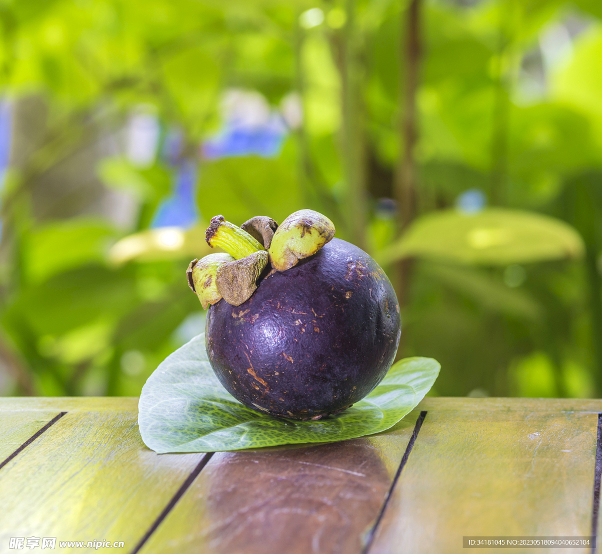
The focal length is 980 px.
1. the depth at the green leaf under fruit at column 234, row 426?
32.3 centimeters
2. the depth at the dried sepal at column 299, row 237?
30.6 centimeters
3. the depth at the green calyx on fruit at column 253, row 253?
31.4 centimeters
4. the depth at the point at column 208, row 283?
31.4 centimeters
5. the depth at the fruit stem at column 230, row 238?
31.8 centimeters
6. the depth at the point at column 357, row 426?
32.5 centimeters
